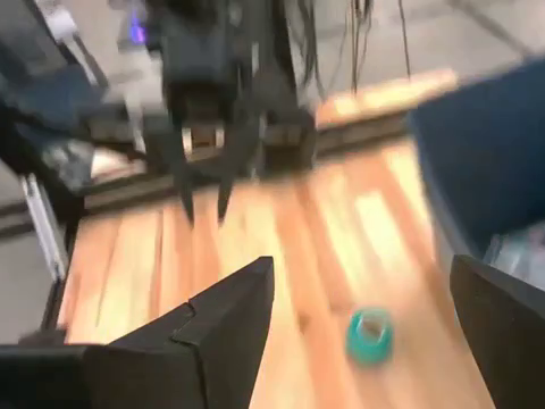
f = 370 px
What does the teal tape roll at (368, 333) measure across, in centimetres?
around 5.1 cm
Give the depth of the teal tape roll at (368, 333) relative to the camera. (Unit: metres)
around 0.409 m
